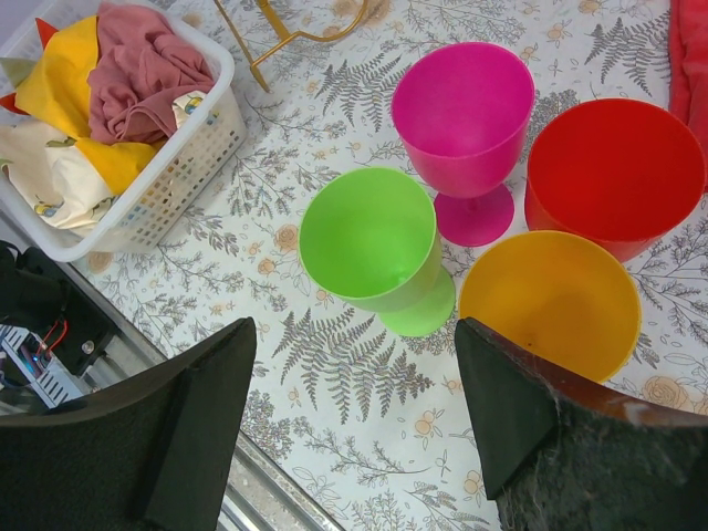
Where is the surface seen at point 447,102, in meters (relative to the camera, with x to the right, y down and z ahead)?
(0.064, -0.121, 0.309)

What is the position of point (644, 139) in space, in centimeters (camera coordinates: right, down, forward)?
(16.0, -7.3, 23.9)

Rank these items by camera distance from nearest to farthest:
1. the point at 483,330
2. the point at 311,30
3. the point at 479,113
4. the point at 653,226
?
the point at 483,330 → the point at 653,226 → the point at 479,113 → the point at 311,30

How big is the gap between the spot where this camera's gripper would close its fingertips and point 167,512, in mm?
81

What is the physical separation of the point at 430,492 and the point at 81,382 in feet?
1.314

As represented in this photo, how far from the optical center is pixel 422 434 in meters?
0.366

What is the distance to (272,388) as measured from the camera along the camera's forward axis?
16.44 inches

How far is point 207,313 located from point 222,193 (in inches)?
5.65

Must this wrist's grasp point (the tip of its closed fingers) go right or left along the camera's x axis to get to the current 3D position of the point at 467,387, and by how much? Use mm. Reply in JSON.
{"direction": "right", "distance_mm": 35}

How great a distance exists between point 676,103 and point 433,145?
0.762ft

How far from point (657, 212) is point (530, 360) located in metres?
0.195

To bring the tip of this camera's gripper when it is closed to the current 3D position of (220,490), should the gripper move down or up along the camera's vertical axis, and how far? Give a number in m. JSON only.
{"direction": "down", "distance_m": 0.038}

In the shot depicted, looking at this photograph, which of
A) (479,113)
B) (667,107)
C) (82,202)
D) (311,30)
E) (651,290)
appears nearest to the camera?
(479,113)

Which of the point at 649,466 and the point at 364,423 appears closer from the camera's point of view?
the point at 649,466

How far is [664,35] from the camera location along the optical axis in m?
0.407

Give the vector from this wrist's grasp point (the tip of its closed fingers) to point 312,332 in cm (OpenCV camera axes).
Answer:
(-4.4, 4.2, 27.3)

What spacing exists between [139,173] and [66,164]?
0.064 m

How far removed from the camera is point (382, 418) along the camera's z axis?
380 millimetres

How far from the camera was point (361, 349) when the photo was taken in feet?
1.324

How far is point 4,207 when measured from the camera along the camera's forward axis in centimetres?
61.6

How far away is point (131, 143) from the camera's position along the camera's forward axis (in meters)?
0.425

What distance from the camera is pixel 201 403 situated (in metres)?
0.098

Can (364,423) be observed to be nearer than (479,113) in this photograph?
No

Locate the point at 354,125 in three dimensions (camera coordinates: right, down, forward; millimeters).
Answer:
(-4, -161, 480)

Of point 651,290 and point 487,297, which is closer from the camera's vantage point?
point 487,297

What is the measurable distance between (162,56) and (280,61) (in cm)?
15.1

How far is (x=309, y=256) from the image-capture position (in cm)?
26.6
